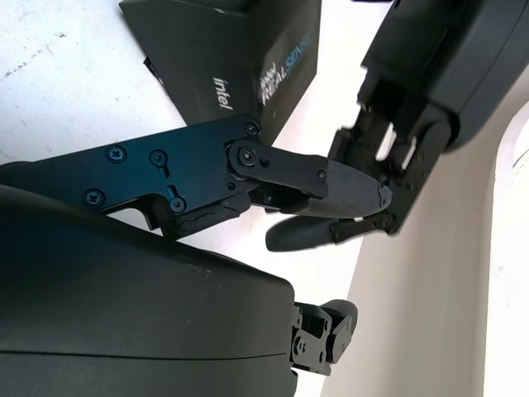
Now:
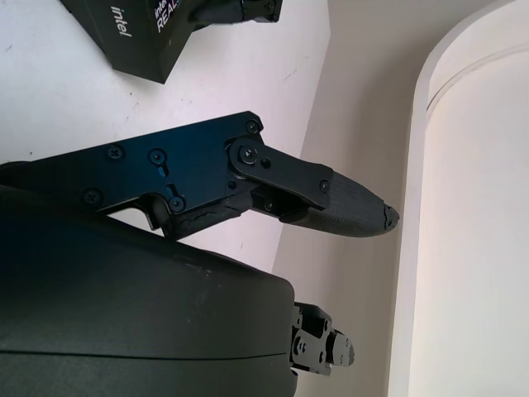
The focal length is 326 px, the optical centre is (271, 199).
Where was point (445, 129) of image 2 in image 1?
out of view
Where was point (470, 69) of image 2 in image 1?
out of view
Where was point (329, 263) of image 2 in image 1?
[395, 342]
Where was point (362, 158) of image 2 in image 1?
[433, 224]
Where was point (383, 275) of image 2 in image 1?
[463, 365]
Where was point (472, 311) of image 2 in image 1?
out of view
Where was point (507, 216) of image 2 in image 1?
out of view
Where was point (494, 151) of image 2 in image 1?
out of view
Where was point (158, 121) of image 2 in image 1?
hidden
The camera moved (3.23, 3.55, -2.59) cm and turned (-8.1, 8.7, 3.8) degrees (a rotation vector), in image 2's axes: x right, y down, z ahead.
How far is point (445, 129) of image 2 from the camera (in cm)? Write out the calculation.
Same point in image 1: out of view, so can't triangulate
Estimated depth ≈ 90.0 cm
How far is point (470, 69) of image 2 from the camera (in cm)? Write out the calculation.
Same point in image 1: out of view, so can't triangulate
Estimated depth ≈ 94.9 cm
